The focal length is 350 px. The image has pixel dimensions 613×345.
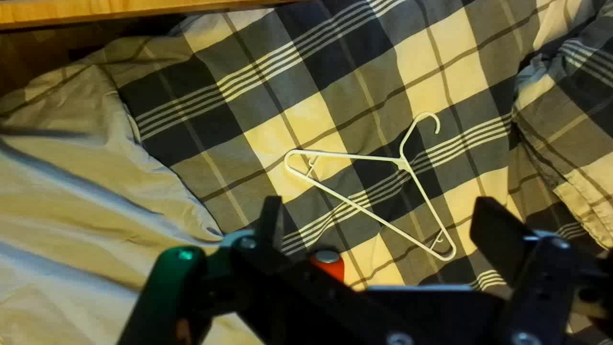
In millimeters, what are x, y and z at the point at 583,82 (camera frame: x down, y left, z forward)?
(-156, -470, 602)

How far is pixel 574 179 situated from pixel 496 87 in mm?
214

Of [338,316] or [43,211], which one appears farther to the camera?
[43,211]

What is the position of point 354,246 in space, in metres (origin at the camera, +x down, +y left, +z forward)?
(0.144, -0.091, 0.700)

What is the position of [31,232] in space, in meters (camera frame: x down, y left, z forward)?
(0.097, 0.459, 0.582)

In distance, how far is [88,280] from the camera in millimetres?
606

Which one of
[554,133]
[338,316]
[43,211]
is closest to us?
[338,316]

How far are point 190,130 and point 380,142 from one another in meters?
0.340

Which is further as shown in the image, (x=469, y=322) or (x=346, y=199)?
(x=346, y=199)

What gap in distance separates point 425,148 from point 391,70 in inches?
6.46

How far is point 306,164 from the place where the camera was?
64.2 cm

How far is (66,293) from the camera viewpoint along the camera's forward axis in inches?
23.11

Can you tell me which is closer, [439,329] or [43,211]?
[439,329]

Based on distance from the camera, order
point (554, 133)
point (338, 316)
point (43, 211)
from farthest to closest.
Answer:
point (554, 133) → point (43, 211) → point (338, 316)

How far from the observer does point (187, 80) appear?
58.3 centimetres

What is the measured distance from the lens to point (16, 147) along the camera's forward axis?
1.845ft

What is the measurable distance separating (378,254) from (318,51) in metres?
0.409

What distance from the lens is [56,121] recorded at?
1.866 ft

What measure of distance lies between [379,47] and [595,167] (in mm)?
422

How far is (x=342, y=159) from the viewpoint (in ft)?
2.138

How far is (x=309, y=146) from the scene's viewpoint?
0.634 m

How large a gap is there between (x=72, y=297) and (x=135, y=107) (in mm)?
336

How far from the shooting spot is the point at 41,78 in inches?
22.00
